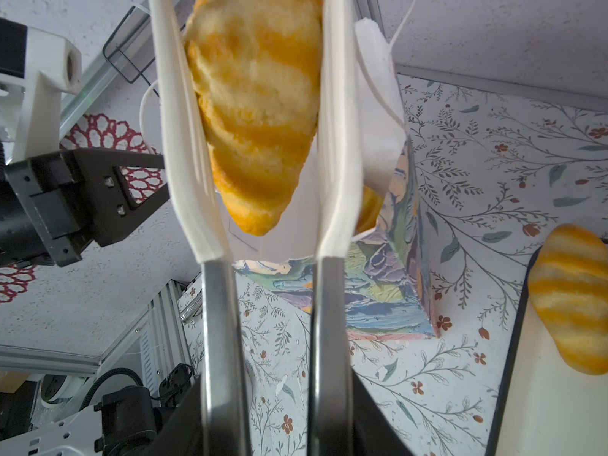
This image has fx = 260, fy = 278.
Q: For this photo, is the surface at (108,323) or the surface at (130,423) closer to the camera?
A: The surface at (130,423).
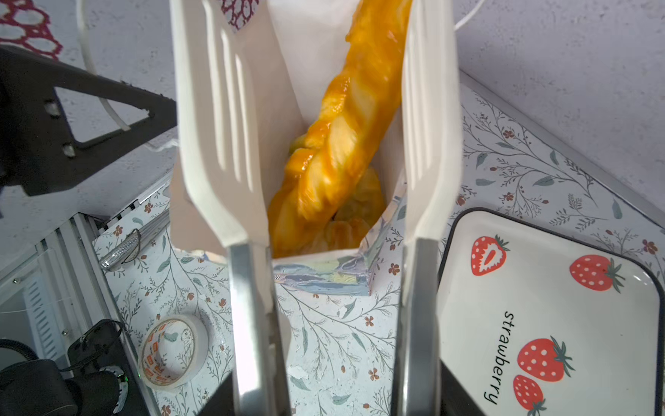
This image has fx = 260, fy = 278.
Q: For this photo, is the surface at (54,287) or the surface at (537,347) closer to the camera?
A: The surface at (537,347).
